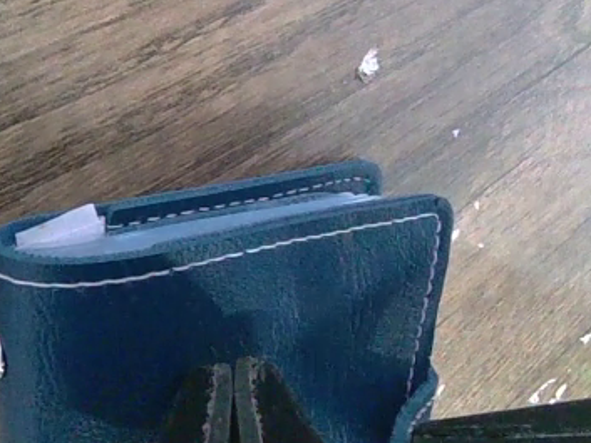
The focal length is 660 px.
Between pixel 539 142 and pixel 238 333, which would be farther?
pixel 539 142

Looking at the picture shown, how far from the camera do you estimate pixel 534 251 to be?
7.67 inches

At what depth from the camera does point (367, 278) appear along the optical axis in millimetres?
109

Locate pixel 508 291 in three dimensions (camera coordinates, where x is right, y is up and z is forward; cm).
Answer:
(5.9, -1.9, 19.3)

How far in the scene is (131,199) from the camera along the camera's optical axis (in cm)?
9.5

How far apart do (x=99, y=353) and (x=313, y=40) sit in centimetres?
6.0

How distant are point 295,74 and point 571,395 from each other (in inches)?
8.15

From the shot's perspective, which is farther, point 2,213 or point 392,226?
point 392,226

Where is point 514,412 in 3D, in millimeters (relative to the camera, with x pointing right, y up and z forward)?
(34, -29, 108)

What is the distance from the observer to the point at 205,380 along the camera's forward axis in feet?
0.280

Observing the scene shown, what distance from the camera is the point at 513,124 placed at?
0.161 metres

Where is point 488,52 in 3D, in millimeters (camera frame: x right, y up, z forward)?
(41, 37, 143)

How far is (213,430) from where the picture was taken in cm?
7.3

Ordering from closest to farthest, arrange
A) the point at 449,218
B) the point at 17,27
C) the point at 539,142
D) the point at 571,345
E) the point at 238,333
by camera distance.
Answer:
the point at 17,27
the point at 238,333
the point at 449,218
the point at 539,142
the point at 571,345

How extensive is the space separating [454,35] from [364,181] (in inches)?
1.44

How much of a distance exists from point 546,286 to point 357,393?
114 millimetres

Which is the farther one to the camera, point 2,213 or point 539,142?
point 539,142

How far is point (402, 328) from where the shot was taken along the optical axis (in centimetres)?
11.8

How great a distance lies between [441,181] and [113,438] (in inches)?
3.61

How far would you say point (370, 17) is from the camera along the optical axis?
115 millimetres

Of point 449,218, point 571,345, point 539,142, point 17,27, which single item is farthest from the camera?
point 571,345

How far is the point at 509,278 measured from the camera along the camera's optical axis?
191 mm

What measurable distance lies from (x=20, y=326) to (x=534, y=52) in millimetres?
129
